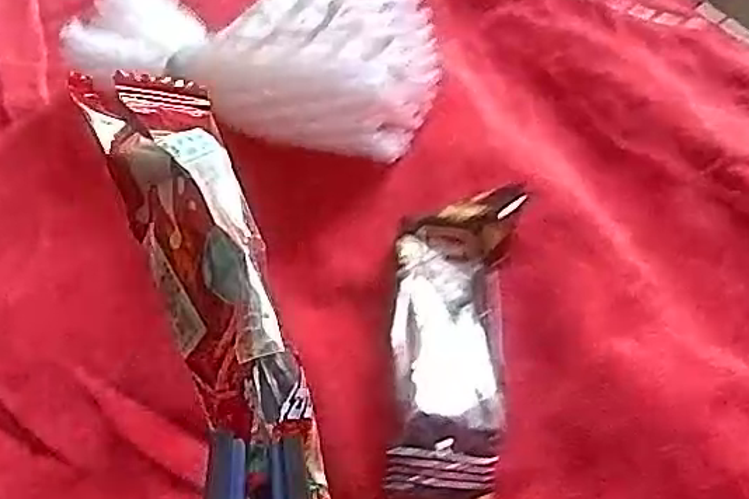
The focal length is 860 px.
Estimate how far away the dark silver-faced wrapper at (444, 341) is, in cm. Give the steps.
Actual size ~ 2.4 cm
Opposite edges: (390, 336), (499, 347)
Apparent size = sqrt((499 - 390)**2 + (347 - 336)**2) = 110 px
Distance from the camera = focal length * actual size / apparent size = 860 * 2.4 / 110 = 18.8 cm
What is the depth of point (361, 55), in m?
0.232
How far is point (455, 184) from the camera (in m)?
0.227
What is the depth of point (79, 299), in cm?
24.3
